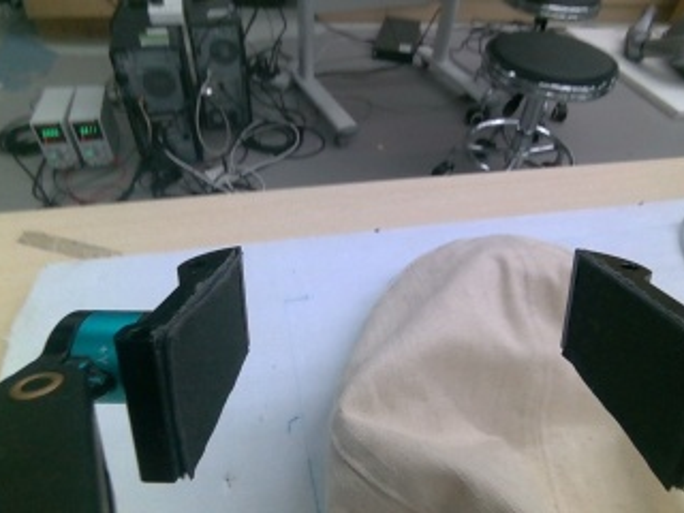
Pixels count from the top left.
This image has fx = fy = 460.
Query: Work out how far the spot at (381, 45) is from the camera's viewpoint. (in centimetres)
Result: 196.8 centimetres
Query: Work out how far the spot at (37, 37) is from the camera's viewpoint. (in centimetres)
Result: 195.2 centimetres
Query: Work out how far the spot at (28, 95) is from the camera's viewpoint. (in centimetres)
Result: 162.0 centimetres
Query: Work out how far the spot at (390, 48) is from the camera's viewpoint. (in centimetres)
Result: 195.2 centimetres
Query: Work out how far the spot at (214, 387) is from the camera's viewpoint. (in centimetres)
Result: 8.5 centimetres
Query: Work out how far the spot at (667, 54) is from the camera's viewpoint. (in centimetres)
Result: 192.1 centimetres
